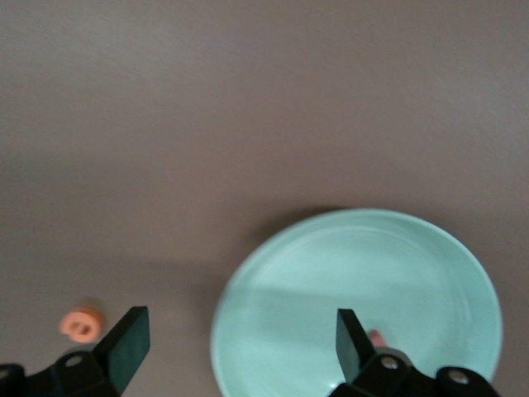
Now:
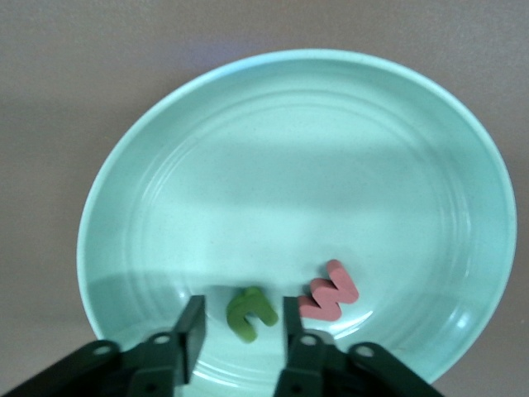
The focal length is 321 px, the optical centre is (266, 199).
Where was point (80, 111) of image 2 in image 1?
[210, 226]
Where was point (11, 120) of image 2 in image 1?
[168, 231]
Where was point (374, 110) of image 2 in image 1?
[395, 230]
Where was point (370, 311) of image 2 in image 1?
hidden
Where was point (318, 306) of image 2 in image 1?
hidden
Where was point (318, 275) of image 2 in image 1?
hidden
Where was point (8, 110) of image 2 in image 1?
[167, 225]
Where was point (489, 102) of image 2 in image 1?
[473, 221]
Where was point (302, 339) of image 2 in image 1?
on the gripper
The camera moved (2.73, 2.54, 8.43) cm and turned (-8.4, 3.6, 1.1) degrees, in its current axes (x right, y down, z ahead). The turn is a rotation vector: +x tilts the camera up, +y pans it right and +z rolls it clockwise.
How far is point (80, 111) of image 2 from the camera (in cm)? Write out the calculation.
Match in image 1: (210, 226)
Lens distortion: small
Corrected for the turn = (210, 226) rotated by (8.4, -3.6, -1.1) degrees = (189, 180)
Shift in x = 189 - 80 = 109 px
Pixels from centre = 189 - 266 = -77 px
Depth = (focal length * move right - pixels from centre * move ahead) / shift = (321 * 2.73 - (-77) * 8.43) / 109 = (876.33 - (-649.11)) / 109 = 1525.44 / 109 = 14.0 cm
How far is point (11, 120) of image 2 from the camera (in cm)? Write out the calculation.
Match in image 1: (168, 231)
Lens distortion: small
Corrected for the turn = (168, 231) rotated by (8.4, -3.6, -1.1) degrees = (146, 186)
Shift in x = 146 - 11 = 135 px
Pixels from centre = 146 - 266 = -120 px
Depth = (focal length * move right - pixels from centre * move ahead) / shift = (321 * 2.73 - (-120) * 8.43) / 135 = (876.33 - (-1011.6)) / 135 = 1887.93 / 135 = 14.0 cm
